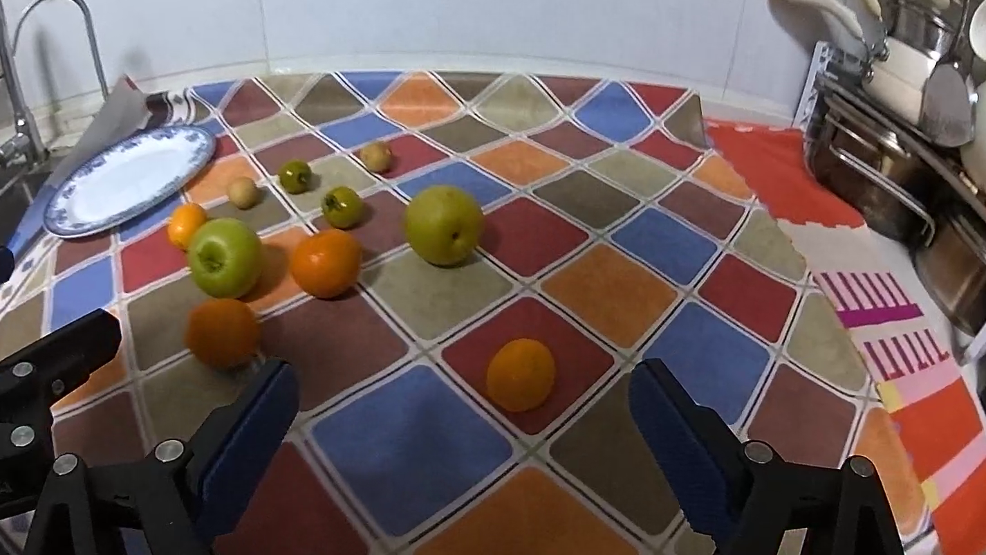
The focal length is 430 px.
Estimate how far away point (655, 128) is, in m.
0.442
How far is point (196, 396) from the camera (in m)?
0.180
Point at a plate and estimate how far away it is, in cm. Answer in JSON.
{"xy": [144, 168], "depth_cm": 36.6}
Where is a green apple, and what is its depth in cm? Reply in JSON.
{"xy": [444, 221], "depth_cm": 24.2}
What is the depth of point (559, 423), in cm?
18.3
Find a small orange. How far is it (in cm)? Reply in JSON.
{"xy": [325, 264], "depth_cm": 22.5}
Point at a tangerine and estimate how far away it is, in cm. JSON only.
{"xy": [221, 333], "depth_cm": 18.0}
